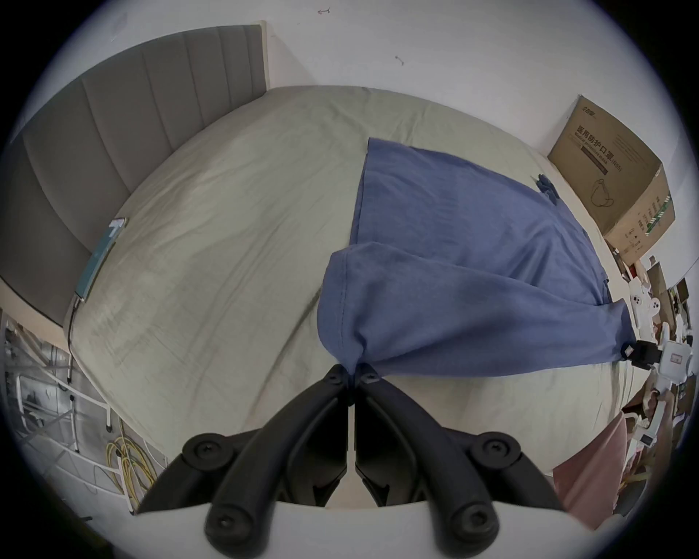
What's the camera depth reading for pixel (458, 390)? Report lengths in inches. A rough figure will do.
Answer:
about 6 inches
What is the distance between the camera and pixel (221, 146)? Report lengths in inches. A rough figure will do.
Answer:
about 12 inches
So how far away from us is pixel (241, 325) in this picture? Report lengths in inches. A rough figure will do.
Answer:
about 6 inches
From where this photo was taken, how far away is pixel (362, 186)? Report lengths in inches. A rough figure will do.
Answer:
about 10 inches
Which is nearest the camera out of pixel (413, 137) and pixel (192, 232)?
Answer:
pixel (192, 232)
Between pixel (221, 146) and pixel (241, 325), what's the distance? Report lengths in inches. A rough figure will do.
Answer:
about 15 inches
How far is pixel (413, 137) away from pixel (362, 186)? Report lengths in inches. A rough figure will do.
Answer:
about 9 inches
